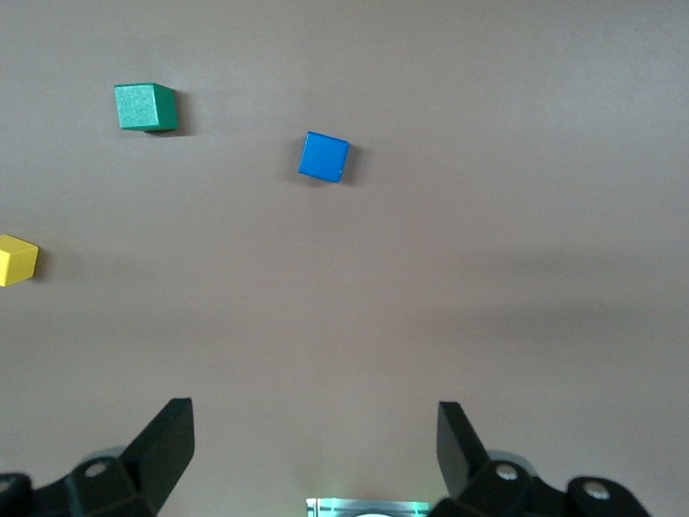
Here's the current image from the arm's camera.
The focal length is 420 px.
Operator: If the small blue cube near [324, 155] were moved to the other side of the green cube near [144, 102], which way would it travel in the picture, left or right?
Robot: Left.
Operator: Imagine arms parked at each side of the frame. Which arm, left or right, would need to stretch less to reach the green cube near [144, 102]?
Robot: Left.
